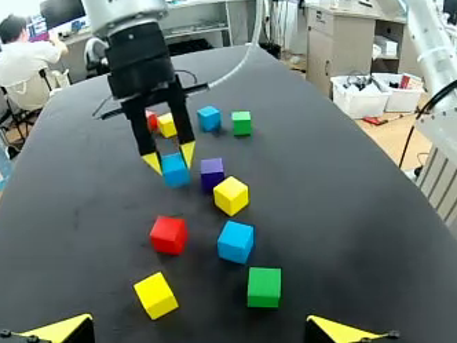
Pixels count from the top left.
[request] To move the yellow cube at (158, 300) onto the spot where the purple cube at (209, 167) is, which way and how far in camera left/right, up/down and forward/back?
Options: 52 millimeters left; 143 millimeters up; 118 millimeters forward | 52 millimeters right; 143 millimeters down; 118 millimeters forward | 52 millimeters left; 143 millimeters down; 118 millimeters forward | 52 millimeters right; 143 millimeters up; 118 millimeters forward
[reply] 52 millimeters right; 143 millimeters up; 118 millimeters forward
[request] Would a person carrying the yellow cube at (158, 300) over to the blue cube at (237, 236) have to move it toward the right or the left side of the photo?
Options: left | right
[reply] right
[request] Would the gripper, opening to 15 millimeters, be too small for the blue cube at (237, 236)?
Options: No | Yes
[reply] Yes
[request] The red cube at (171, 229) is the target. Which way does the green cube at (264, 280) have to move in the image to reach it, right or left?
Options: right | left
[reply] left
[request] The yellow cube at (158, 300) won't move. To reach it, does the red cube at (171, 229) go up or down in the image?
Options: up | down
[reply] down
